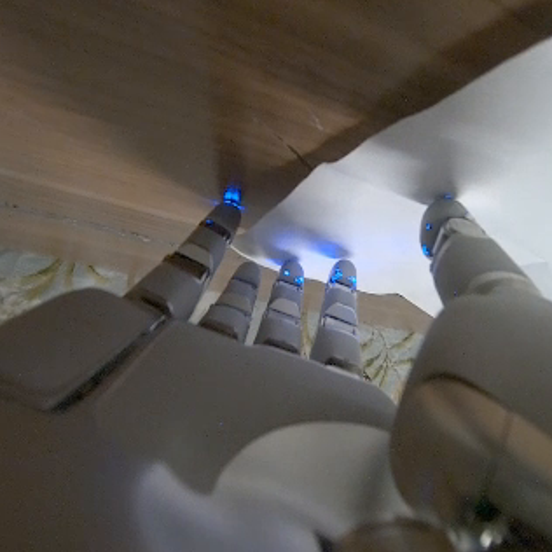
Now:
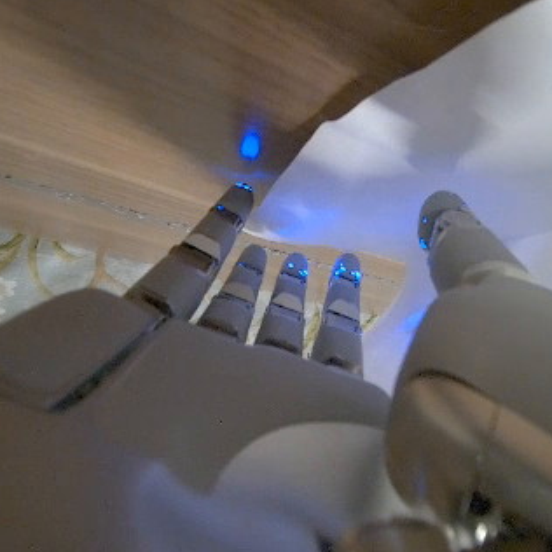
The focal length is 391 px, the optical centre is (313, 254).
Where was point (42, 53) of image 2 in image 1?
out of view
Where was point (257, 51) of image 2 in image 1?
[168, 55]
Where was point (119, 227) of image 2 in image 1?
[135, 251]
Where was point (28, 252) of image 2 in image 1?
[65, 276]
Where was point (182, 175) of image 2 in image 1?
[163, 197]
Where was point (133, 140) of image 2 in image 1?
[102, 164]
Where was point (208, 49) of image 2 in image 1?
[120, 58]
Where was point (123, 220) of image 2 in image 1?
[135, 244]
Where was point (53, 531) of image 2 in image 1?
on the gripper
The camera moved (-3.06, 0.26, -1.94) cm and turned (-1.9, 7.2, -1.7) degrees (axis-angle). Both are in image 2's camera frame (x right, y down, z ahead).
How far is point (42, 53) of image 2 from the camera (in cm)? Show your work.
Same point in image 1: out of view, so can't triangulate
Depth by eye ~ 12.6 cm
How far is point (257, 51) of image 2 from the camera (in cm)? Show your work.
Same point in image 1: (168, 55)
Lens distortion: small, but non-square pixels can throw off triangulation
Depth by eye ~ 10.9 cm
